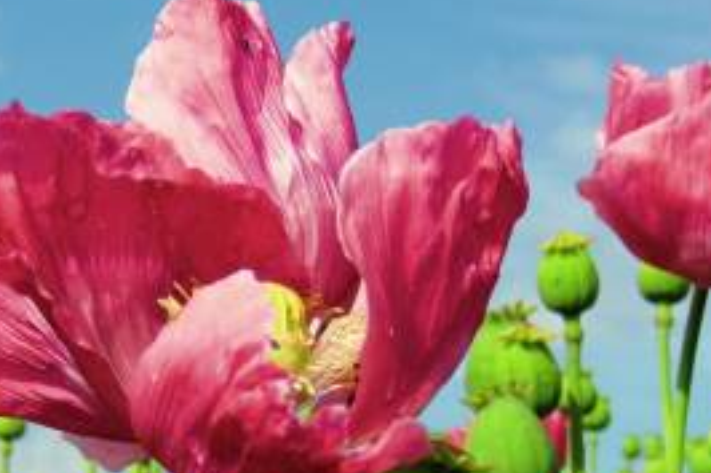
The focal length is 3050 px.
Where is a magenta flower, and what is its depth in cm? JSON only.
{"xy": [212, 271], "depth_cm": 49.4}
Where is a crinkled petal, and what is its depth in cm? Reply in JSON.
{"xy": [426, 252], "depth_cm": 48.2}
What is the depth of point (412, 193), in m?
0.48
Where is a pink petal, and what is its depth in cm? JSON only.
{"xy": [255, 116], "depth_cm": 51.9}
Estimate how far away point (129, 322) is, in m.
0.50
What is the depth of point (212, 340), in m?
0.47
